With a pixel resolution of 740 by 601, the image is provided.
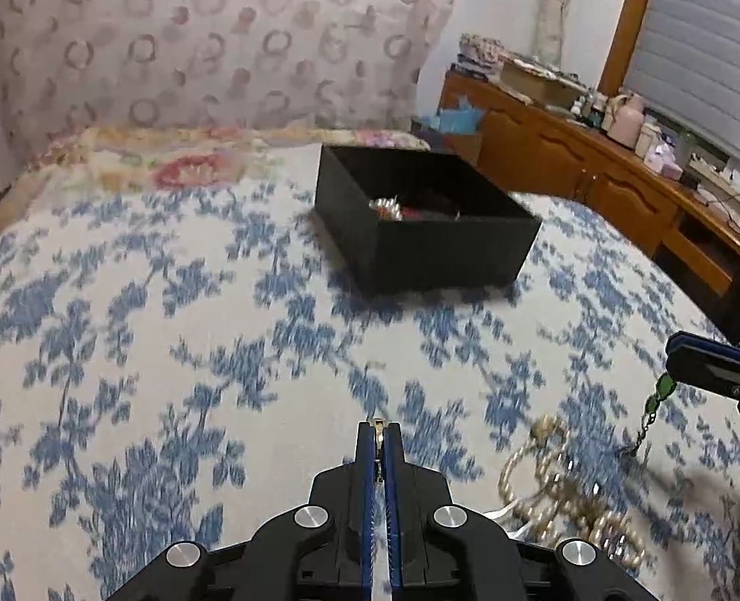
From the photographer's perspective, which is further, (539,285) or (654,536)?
(539,285)

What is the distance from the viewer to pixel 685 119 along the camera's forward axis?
4.305ft

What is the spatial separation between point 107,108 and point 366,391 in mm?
2081

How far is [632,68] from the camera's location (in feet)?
4.91

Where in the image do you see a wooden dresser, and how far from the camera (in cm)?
[614, 172], 128.9 cm

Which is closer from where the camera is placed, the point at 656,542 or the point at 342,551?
the point at 342,551

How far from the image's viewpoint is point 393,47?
1.88m

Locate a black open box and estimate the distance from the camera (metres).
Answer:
(434, 226), 0.242 metres

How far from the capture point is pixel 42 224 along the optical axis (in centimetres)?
27.0

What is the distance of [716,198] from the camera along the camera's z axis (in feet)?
3.91

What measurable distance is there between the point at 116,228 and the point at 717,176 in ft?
6.35

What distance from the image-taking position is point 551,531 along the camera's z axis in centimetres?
15.6

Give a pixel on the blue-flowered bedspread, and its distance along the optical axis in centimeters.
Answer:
[146,346], 20.0 centimeters

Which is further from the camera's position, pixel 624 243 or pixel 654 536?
pixel 624 243

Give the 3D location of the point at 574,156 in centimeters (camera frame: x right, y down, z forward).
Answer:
(81.6, -59.7, 144.6)

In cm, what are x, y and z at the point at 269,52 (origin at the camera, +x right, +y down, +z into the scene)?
(-48.9, -122.0, 170.6)

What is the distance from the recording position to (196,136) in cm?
119.4

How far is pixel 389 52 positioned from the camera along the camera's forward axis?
189.4 centimetres

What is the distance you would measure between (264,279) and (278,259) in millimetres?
24

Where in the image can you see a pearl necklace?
[567,501]

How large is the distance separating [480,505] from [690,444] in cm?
18.1
